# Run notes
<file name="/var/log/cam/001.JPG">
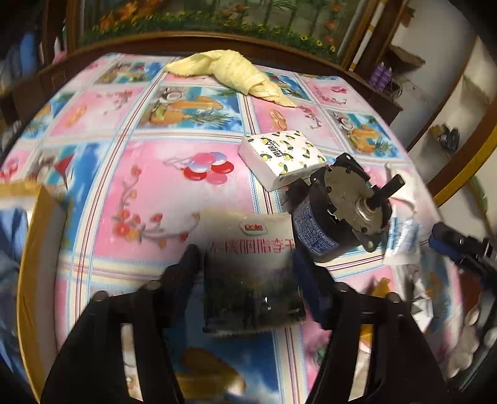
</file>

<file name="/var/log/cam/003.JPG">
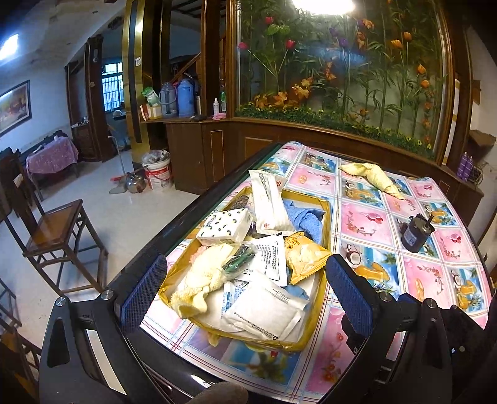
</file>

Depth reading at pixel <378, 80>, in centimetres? 92.8 cm
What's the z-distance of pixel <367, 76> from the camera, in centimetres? 94.8 cm
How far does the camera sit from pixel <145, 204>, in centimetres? 170.3 cm
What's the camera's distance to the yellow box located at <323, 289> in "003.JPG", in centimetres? 19.6 cm
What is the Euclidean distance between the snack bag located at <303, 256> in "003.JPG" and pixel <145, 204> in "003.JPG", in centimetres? 181.3 cm
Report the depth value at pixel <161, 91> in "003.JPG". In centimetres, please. 144.9 cm
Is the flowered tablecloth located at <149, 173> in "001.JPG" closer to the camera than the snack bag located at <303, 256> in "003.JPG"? yes
